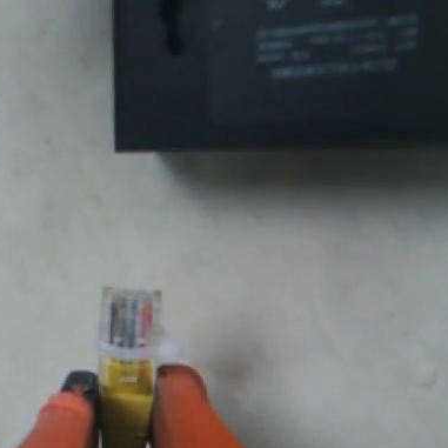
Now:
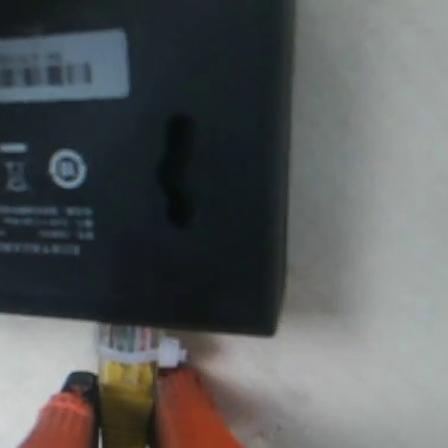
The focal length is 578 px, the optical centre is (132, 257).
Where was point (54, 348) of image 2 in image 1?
[241, 225]
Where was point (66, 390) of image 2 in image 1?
on the gripper
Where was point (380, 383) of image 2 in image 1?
out of view
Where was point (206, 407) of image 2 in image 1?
on the gripper
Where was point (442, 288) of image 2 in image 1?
out of view
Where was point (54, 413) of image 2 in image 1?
on the gripper
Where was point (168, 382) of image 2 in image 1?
on the gripper
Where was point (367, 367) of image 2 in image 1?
out of view
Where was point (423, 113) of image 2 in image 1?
out of view
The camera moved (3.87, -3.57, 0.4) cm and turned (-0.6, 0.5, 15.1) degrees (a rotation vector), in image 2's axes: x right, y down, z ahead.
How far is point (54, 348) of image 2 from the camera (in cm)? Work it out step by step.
In image 1: (241, 225)
Lens distortion: small
Corrected for the turn = (241, 225) rotated by (0.6, -0.5, -15.1) degrees = (223, 192)
Shift in x = 223 - 54 = 169 px
Pixels from centre = 223 - 132 = 91 px
Depth = (focal length × move right - pixels from centre × move ahead) / shift = (578 × 3.87 - 91 × 0.4) / 169 = (2236.86 - 36.4) / 169 = 2200.46 / 169 = 13.0 cm
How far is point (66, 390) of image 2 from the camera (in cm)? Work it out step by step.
In image 1: it moves with the camera, so can't triangulate
Depth by eye ≈ 10.4 cm
